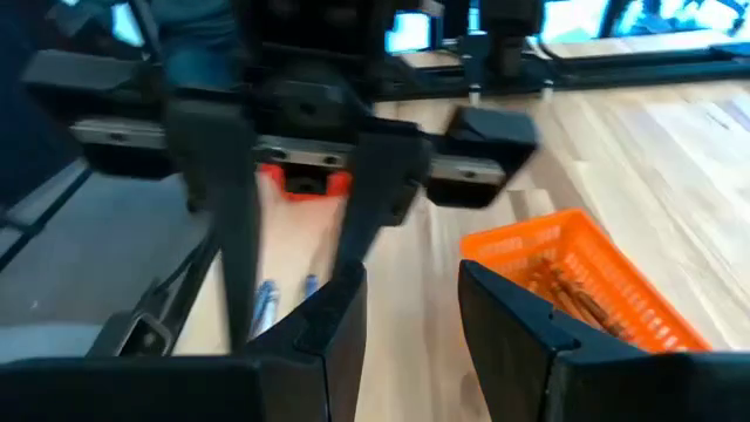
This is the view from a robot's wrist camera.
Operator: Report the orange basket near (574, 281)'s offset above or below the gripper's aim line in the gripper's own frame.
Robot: Move the gripper 115 mm down.
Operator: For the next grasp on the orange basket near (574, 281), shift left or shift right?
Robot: Right, no doubt.
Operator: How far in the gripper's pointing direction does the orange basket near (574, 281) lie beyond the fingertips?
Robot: Around 187 mm forward.
